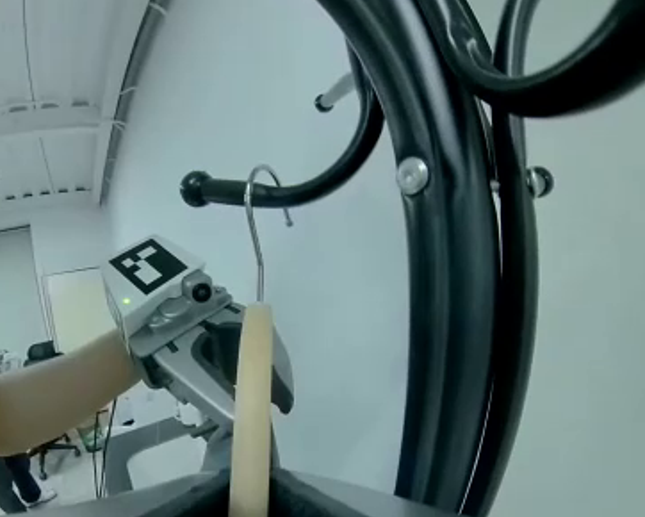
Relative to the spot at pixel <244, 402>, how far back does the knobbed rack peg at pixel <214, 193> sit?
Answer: My estimate is 5.6 cm.
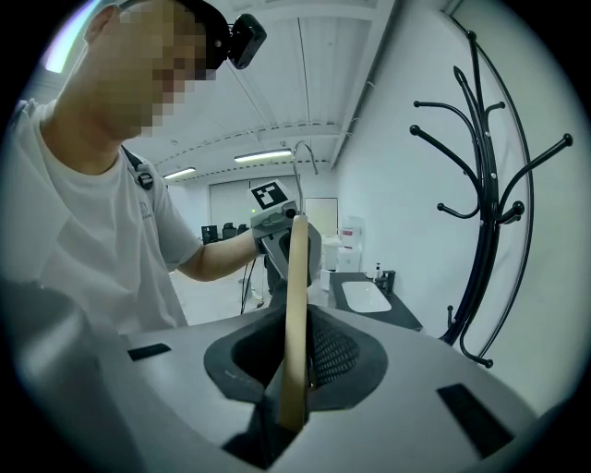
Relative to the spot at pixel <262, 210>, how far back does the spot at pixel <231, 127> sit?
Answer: My estimate is 180.3 cm.
